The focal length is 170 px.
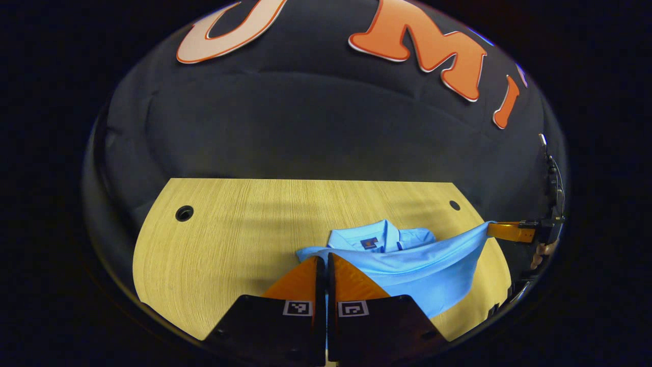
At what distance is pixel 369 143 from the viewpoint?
0.381 m

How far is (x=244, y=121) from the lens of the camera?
0.972ft

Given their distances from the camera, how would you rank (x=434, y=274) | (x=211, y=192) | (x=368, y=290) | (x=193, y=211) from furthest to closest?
(x=211, y=192) → (x=193, y=211) → (x=434, y=274) → (x=368, y=290)

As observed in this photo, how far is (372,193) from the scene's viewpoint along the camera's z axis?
483 mm

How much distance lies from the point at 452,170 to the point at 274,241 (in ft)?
2.243

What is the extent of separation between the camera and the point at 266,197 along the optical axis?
1.349ft

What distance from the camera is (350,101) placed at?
288 mm

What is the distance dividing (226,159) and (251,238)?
0.799 feet

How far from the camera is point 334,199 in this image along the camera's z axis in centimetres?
44.4

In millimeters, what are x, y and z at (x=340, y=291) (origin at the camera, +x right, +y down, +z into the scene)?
(10, 74, 82)

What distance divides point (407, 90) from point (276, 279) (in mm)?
499

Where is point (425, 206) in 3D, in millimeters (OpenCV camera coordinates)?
(332, 74, 461)

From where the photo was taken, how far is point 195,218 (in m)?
0.306

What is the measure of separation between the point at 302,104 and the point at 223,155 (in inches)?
9.87

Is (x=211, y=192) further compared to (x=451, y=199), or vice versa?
(x=451, y=199)

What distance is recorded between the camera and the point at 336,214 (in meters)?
0.399

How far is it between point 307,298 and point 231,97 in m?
0.376

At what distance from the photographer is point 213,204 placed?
0.356m

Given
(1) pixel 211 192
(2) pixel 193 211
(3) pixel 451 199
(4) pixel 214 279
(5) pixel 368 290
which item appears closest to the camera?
(5) pixel 368 290

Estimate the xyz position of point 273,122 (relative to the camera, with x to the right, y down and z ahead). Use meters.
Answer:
(-0.109, -0.157, 0.310)

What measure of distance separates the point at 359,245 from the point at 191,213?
0.428m

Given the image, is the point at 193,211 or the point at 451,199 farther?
the point at 451,199

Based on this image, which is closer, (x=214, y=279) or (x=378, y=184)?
(x=214, y=279)
